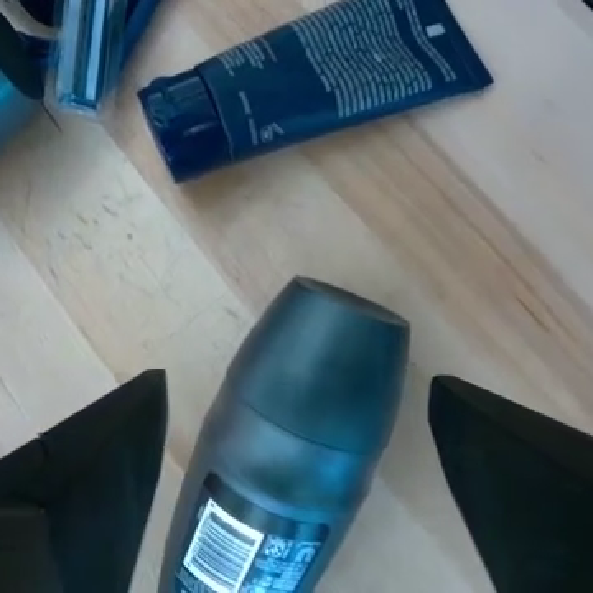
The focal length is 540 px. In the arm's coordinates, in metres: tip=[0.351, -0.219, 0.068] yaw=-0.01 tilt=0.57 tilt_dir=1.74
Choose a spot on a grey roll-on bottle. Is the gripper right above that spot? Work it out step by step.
Grey roll-on bottle: pixel (300, 420)
Spot straight below the gripper: (302, 396)
Offset right in the image: about -0.001 m
Offset up in the image: about -0.006 m
Image right, in the arm's axes = (cos(yaw), sin(yaw)) = (cos(-0.01), sin(-0.01)) = (1.000, -0.010)
Image up, in the arm's axes = (-sin(yaw), cos(yaw)) = (0.010, 1.000)
Move = offset right * image right + offset up * image up = -0.001 * (1.000, -0.010) + (-0.006) * (0.010, 1.000) = (-0.001, -0.006) m
Target = tip + move = (0.351, -0.219) + (-0.001, -0.006) = (0.350, -0.225) m
Length of the move = sqrt((-0.001)^2 + (-0.006)^2) = 0.006 m
Lined up (within 0.02 m)? 0.006 < 0.02, so yes
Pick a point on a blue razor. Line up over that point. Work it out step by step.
Blue razor: pixel (91, 50)
Spot straight below the gripper: (302, 396)
Offset right in the image: about -0.062 m
Offset up in the image: about 0.104 m
Image right, in the arm's axes = (cos(yaw), sin(yaw)) = (cos(-0.01), sin(-0.01)) = (1.000, -0.010)
Image up, in the arm's axes = (-sin(yaw), cos(yaw)) = (0.010, 1.000)
Move = offset right * image right + offset up * image up = -0.062 * (1.000, -0.010) + 0.104 * (0.010, 1.000) = (-0.061, 0.105) m
Target = tip + move = (0.351, -0.219) + (-0.061, 0.105) = (0.290, -0.114) m
Length of the move = sqrt((-0.061)^2 + 0.105^2) = 0.121 m
Lined up before moving (within 0.02 m)? 0.121 >= 0.02, so no
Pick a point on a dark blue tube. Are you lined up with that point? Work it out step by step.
Dark blue tube: pixel (313, 83)
Spot straight below the gripper: (302, 396)
Offset right in the image: about 0.005 m
Offset up in the image: about 0.088 m
Image right, in the arm's axes = (cos(yaw), sin(yaw)) = (cos(-0.01), sin(-0.01)) = (1.000, -0.010)
Image up, in the arm's axes = (-sin(yaw), cos(yaw)) = (0.010, 1.000)
Move = offset right * image right + offset up * image up = 0.005 * (1.000, -0.010) + 0.088 * (0.010, 1.000) = (0.006, 0.088) m
Target = tip + move = (0.351, -0.219) + (0.006, 0.088) = (0.357, -0.131) m
Length of the move = sqrt(0.006^2 + 0.088^2) = 0.088 m
Lined up (within 0.02 m)? 0.088 >= 0.02, so no
